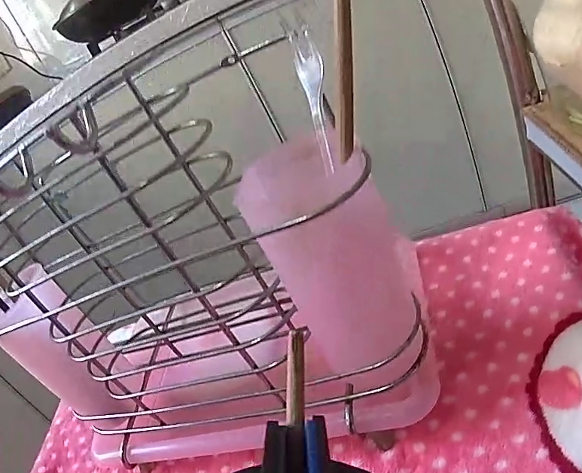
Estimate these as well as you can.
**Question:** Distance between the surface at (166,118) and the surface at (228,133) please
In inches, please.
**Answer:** 5.7

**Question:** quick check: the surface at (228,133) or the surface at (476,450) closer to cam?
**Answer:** surface at (476,450)

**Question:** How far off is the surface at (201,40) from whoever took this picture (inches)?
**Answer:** 35.8

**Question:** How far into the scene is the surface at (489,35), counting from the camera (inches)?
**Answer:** 34.4

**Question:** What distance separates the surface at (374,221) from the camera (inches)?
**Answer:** 7.8

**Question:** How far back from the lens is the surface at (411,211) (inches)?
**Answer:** 44.1

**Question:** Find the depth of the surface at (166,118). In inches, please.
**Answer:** 39.4

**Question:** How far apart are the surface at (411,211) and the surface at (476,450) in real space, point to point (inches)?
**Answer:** 36.8

